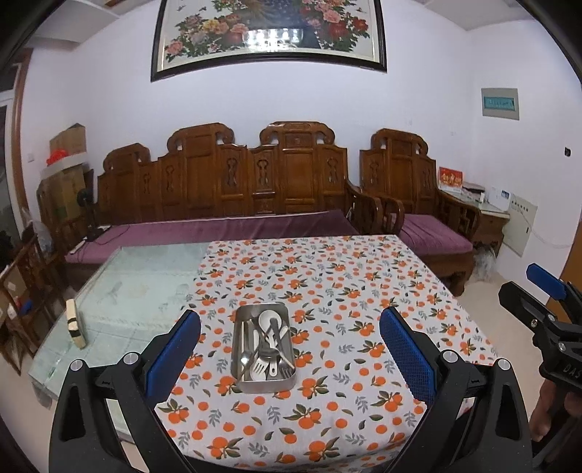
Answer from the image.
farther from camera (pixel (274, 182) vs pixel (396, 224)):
pixel (274, 182)
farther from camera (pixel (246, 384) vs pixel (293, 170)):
pixel (293, 170)
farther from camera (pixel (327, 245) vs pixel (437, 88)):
pixel (437, 88)
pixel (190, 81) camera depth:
118.4 centimeters
